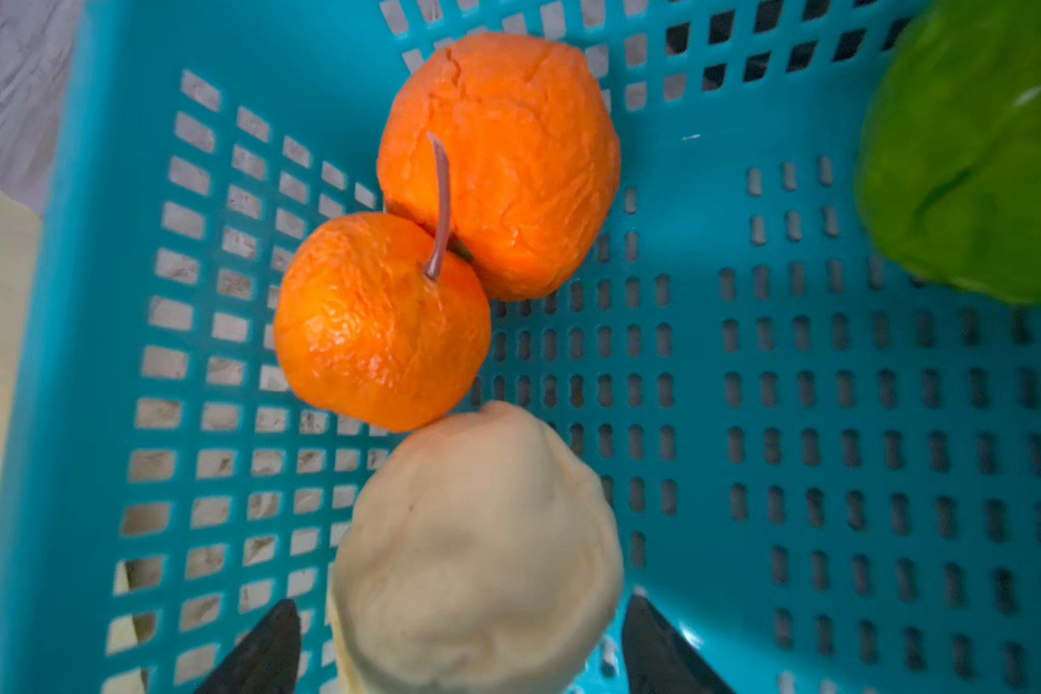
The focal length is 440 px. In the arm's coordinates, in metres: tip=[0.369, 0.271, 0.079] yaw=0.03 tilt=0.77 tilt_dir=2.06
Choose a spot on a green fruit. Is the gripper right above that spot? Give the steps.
Green fruit: at (976, 172)
Where the gripper would land: (456, 620)
Gap right in the picture ≈ 0.102 m
Gap up in the picture ≈ 0.081 m
Picture right, in the arm's axes = (cos(yaw), sin(yaw)) = (cos(0.03), sin(0.03)) = (1.000, 0.030)
Picture up, in the arm's axes = (-sin(yaw), cos(yaw)) = (-0.030, 1.000)
Move = gap right × picture right + gap up × picture up = 0.102 × (1.000, 0.030) + 0.081 × (-0.030, 1.000) = (0.100, 0.084) m
New position = tip + move = (0.369, 0.271) + (0.100, 0.084) = (0.469, 0.355) m
Length of the move = √(0.100² + 0.084²) = 0.131 m
Lined up (within 0.02 m)? 0.131 ≥ 0.02, so no
